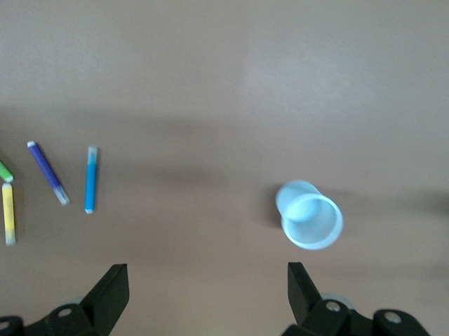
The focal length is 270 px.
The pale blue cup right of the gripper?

Yep.

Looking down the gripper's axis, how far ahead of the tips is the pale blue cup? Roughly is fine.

Approximately 13 inches.

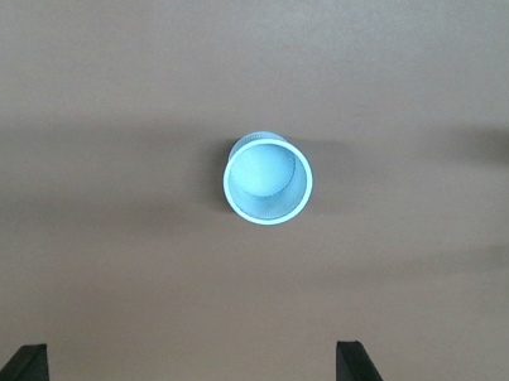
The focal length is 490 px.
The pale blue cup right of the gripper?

Yep.

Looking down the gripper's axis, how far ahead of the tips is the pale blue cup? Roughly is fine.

Approximately 17 inches.

